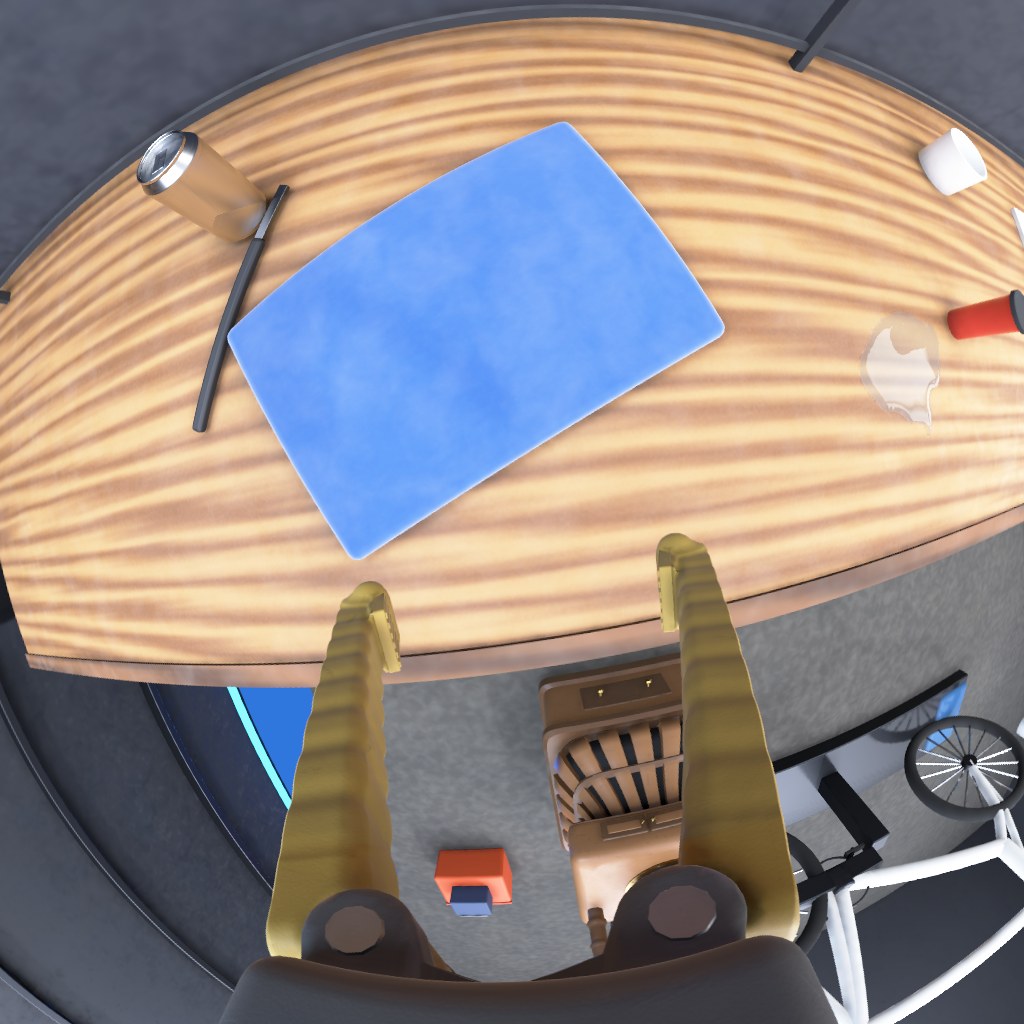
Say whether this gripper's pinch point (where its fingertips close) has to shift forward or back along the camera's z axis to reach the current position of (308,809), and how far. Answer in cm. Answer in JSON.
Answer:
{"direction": "back", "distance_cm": 15.9}

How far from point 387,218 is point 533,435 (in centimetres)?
25.3

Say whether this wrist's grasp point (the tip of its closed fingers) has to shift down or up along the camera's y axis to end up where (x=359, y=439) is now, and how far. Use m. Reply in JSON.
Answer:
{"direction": "up", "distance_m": 0.109}

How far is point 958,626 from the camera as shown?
135.6cm

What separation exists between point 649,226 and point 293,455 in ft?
1.304

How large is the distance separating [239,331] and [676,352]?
42.2cm

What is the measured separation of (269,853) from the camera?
1.216 meters

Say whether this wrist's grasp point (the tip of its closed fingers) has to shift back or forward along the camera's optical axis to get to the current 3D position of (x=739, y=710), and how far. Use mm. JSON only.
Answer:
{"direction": "back", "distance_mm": 148}

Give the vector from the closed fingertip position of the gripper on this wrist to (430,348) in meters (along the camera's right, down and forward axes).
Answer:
(-0.077, -0.186, 0.129)

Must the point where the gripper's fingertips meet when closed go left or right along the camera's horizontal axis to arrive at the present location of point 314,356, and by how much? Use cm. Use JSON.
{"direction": "left", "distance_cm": 18.9}

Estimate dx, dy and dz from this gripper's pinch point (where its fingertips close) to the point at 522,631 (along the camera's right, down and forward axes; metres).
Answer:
(0.004, 0.073, 0.189)

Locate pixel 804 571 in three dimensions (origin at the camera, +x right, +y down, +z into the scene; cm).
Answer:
(32.1, 6.5, 40.4)

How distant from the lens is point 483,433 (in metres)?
0.369

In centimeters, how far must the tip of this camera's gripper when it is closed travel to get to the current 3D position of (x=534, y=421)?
18.3

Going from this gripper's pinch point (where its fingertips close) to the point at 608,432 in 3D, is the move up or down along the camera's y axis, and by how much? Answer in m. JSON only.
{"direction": "up", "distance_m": 0.116}

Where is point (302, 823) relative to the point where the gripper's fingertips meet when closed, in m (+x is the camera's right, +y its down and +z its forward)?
(-0.049, 0.019, -0.164)

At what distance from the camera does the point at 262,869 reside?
1086 mm

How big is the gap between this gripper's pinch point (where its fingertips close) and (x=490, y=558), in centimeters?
18.0

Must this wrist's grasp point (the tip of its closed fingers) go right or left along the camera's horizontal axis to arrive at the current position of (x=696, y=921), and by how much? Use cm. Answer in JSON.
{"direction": "right", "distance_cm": 1.7}

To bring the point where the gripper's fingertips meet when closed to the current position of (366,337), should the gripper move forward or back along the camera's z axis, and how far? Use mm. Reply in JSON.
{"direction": "forward", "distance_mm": 128}
